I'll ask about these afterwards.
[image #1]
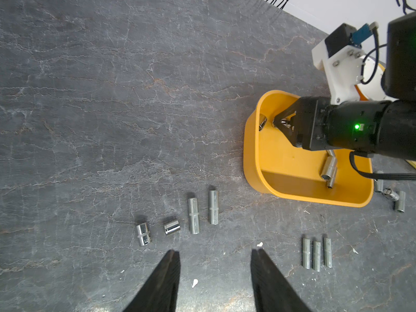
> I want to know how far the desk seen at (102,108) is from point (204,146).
Looks like 0.163 m.
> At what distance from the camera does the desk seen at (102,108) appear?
Close to 0.266 m.
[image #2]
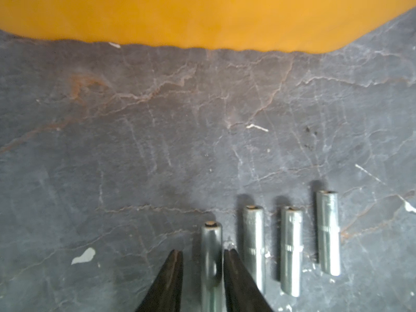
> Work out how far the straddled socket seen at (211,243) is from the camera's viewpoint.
It's about 0.093 m away.
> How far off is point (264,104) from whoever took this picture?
0.111 m from the camera.
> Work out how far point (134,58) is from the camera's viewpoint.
I'd estimate 0.095 m.
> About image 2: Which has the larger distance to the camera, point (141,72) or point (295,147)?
The farther one is point (295,147).
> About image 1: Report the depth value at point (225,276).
0.262 m or so.
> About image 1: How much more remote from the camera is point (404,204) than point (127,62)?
About 0.125 m.
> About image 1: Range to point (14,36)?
It's 0.254 m away.
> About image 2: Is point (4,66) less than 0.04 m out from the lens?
no
